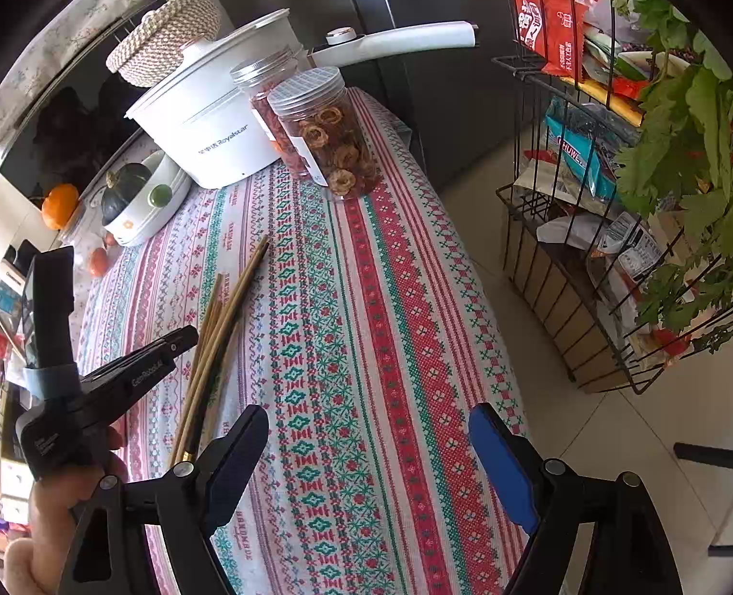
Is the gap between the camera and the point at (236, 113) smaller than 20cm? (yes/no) no
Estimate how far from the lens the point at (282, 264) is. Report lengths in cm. Around 25.5cm.
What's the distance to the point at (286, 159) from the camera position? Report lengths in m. About 0.278m from the camera.
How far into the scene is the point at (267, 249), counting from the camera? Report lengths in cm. 26.9cm from the camera.
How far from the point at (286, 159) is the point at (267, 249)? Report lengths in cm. 10.0cm
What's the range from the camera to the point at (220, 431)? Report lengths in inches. Estimated at 7.7in.
